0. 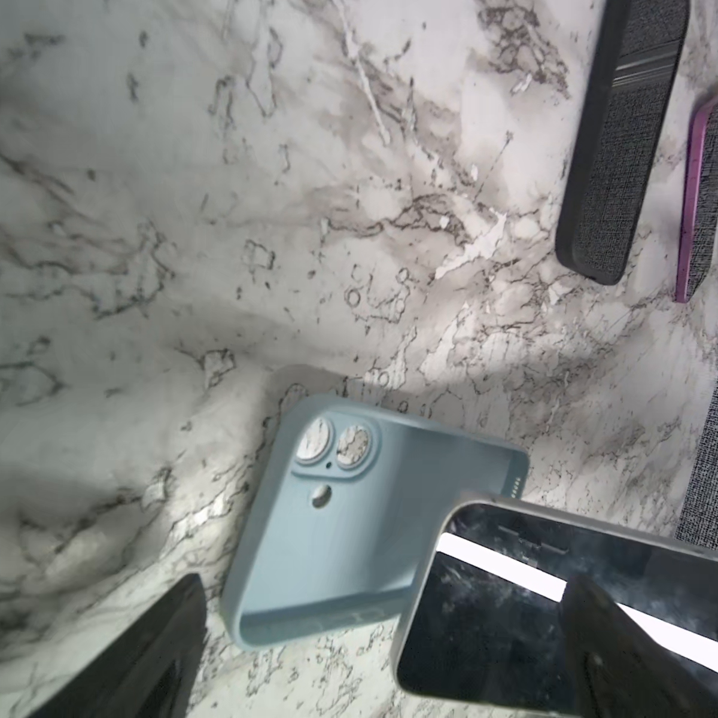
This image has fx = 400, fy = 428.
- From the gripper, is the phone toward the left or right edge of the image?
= right
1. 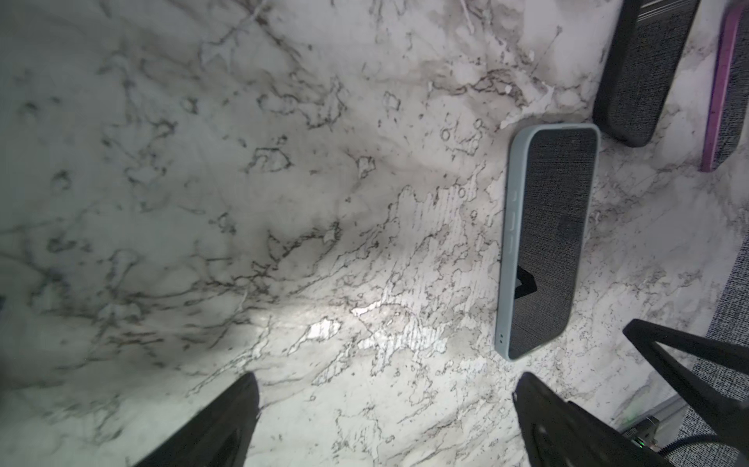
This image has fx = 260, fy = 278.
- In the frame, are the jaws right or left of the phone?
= left
